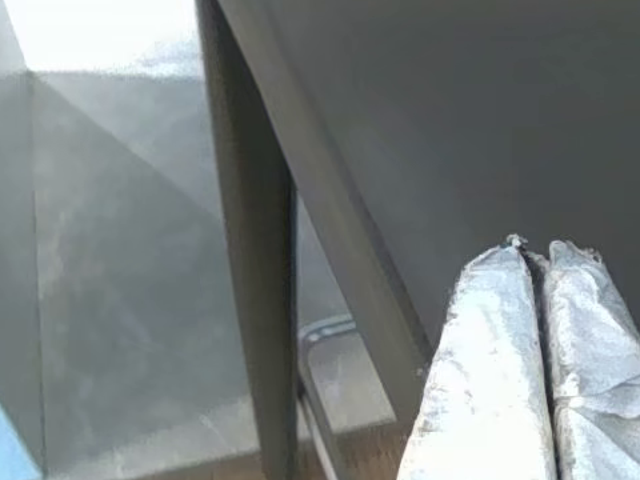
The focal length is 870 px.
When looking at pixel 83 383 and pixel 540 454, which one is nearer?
pixel 540 454

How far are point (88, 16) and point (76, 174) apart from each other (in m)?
0.317

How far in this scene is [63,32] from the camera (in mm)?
1264

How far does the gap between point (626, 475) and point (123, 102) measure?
1132 mm

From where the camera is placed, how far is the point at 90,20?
1.284 meters

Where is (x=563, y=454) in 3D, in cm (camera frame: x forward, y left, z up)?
(9.2, -2.7, -2.4)

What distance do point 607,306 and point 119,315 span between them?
34.20 inches

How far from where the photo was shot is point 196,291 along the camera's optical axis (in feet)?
3.163

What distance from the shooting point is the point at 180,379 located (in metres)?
0.888

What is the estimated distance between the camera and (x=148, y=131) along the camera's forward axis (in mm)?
1131

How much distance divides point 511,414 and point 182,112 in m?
1.090

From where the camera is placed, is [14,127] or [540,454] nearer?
[540,454]

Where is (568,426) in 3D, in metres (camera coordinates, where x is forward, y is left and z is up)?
(0.094, -0.028, -0.021)

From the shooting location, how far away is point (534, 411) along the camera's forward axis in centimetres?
9.7

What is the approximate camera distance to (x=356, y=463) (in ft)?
2.686

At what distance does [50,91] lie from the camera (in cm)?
117.7
